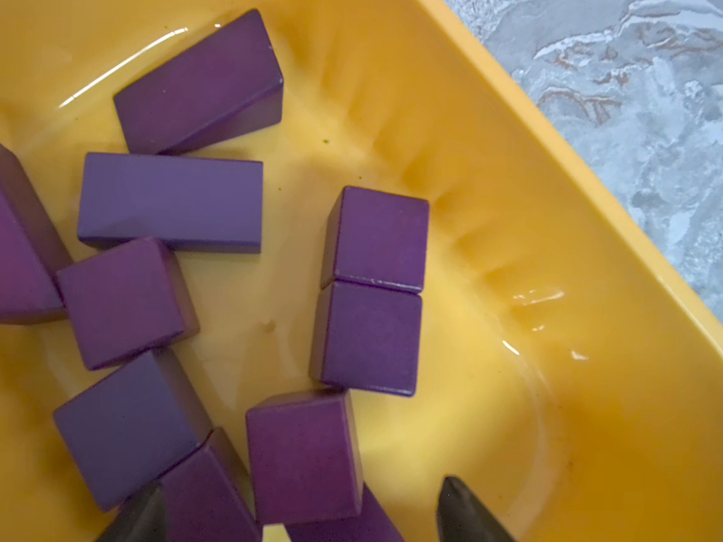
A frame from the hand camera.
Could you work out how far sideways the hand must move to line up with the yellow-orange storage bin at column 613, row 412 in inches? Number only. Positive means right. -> 3.9
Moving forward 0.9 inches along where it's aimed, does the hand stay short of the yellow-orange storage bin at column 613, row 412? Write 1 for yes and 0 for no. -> 1
